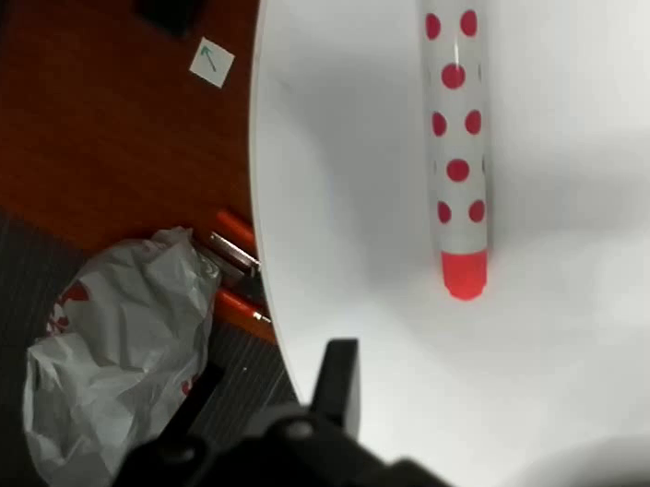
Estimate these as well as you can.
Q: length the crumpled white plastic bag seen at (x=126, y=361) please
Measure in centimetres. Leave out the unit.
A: 36.9
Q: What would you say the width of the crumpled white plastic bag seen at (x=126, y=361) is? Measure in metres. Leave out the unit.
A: 0.235
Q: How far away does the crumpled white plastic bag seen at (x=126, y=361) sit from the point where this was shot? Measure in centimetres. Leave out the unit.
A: 88.3
